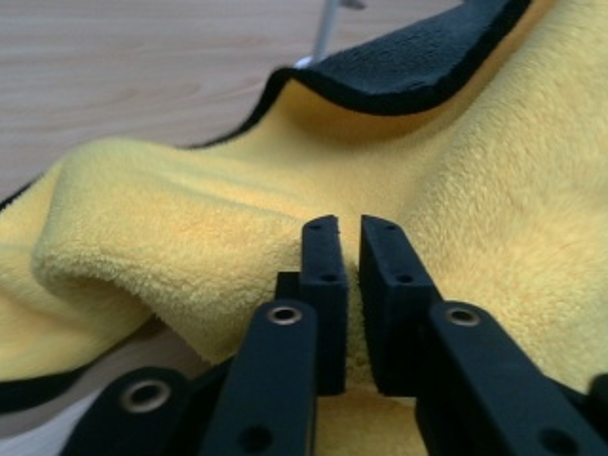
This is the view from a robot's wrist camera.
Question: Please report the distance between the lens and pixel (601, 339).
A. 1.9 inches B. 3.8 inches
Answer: B

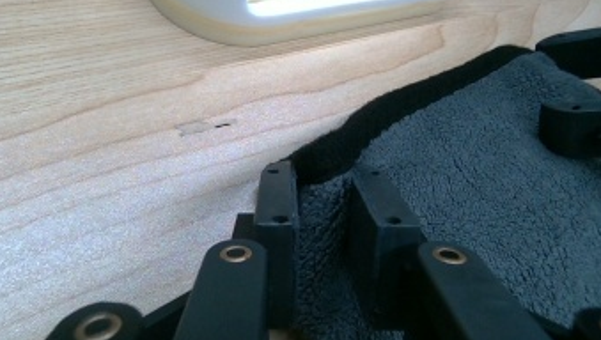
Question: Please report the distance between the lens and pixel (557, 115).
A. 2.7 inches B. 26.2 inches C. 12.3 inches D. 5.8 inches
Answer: D

